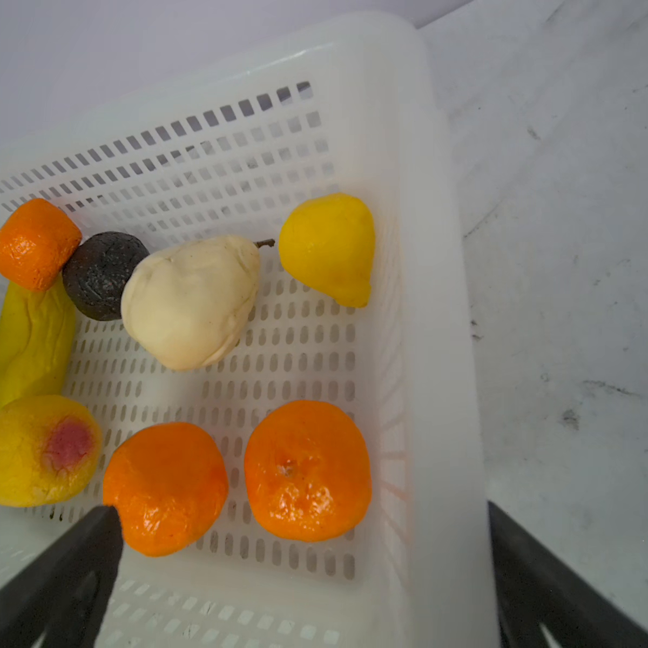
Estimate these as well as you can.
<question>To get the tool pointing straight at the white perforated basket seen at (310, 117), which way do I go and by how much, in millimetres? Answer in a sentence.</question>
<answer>To face the white perforated basket seen at (310, 117) head-on, the hand should translate 14 mm to the right and 87 mm up.</answer>
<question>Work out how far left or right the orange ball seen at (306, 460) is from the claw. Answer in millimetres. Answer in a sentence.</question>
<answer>Centering the tool tip on the orange ball seen at (306, 460) calls for a sideways translation of 9 mm to the right.</answer>
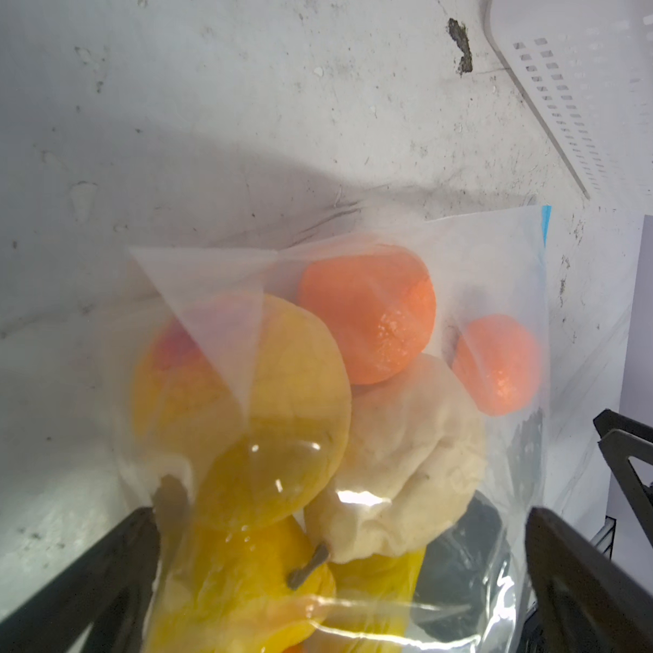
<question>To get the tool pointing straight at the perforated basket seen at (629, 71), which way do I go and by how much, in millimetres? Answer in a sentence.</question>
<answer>To face the perforated basket seen at (629, 71) head-on, the hand should translate 165 mm to the right and 113 mm up.</answer>
